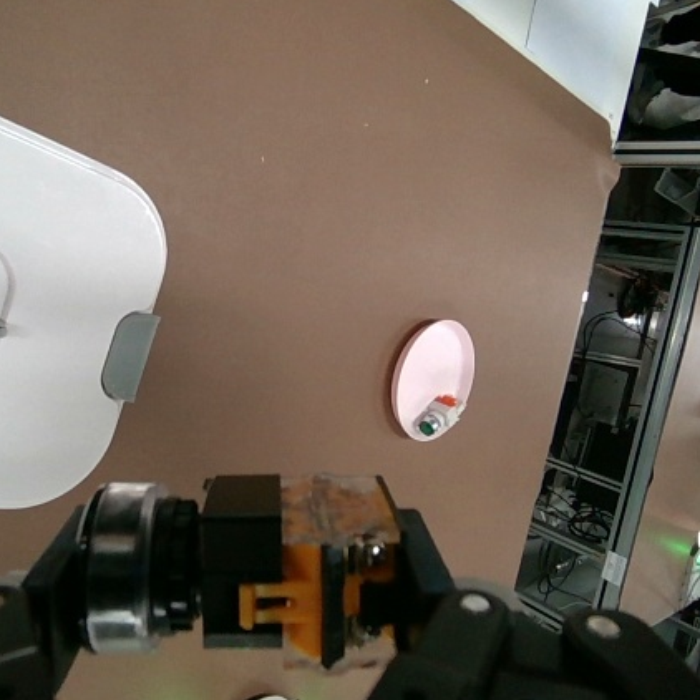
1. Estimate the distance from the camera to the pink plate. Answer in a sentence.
Looking through the camera, the pink plate is about 94.1 cm away.
